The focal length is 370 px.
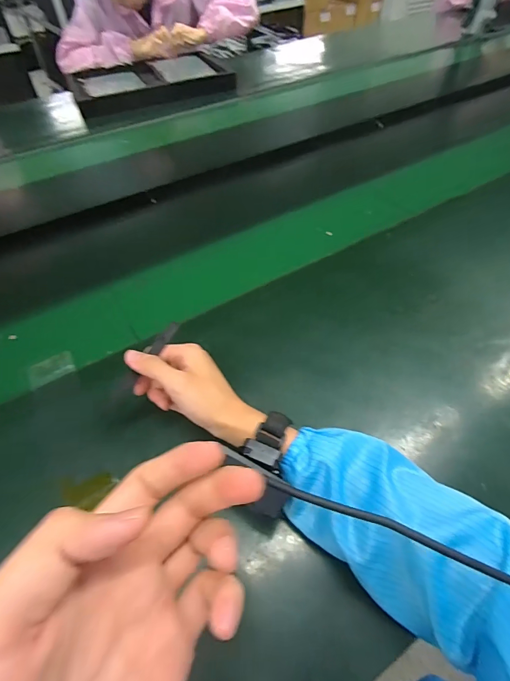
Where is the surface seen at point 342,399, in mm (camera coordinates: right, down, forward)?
(101, 69, 422)

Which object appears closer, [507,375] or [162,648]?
[162,648]

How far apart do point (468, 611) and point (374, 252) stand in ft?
1.43

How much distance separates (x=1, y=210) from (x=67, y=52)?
1.650 feet

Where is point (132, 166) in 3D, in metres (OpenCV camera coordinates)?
(-0.455, -0.645, 1.359)

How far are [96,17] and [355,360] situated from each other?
4.324ft

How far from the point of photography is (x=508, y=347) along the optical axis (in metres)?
0.45

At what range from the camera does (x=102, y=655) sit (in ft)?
0.42

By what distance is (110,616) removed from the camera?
134 millimetres

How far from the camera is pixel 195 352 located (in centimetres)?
36.3

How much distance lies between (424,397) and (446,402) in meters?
0.02

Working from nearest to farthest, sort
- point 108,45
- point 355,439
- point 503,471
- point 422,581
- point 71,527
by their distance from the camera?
point 71,527 < point 422,581 < point 355,439 < point 503,471 < point 108,45

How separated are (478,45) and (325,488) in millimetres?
1717

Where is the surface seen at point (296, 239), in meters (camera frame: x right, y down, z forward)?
(0.070, -0.170, 0.612)

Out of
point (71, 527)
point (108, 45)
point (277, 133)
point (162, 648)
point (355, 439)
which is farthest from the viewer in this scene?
point (277, 133)

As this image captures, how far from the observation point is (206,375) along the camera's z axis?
353 millimetres

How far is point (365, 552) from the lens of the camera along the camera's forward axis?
0.28 m

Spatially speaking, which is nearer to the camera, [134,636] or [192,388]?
[134,636]

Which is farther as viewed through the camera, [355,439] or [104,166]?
[104,166]

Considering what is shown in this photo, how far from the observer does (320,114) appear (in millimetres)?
2080

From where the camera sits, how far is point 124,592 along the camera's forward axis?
0.14m

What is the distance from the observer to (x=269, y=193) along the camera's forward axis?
1247 millimetres

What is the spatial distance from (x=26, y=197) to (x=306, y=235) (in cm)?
107.5
